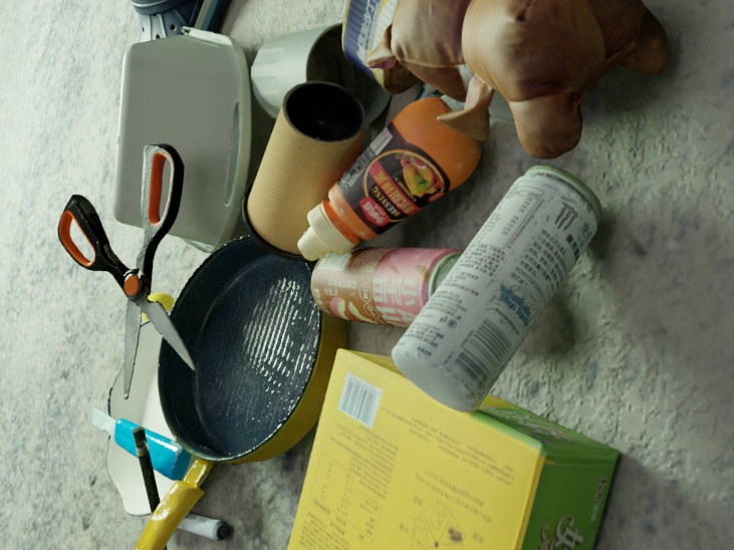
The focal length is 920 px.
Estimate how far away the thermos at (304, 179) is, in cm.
71.4
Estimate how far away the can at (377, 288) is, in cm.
66.4
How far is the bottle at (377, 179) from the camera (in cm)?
66.1
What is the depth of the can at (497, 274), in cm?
53.5
